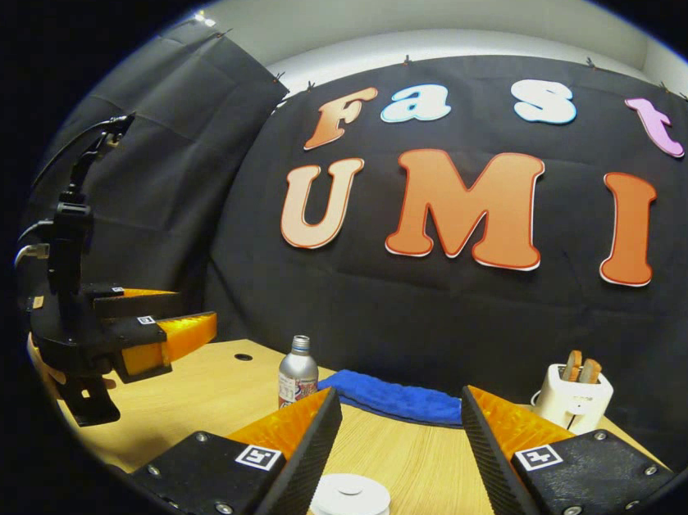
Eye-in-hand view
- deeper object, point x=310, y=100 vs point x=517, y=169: Point x=310, y=100.
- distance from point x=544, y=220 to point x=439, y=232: 25.3 centimetres.
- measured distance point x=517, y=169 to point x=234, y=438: 68.5 centimetres.
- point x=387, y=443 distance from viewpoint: 34.5 centimetres.
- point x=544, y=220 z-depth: 43.7 centimetres.
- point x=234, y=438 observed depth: 8.1 centimetres.
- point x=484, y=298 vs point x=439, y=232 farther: Point x=439, y=232.
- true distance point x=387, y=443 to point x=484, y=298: 40.4 centimetres.
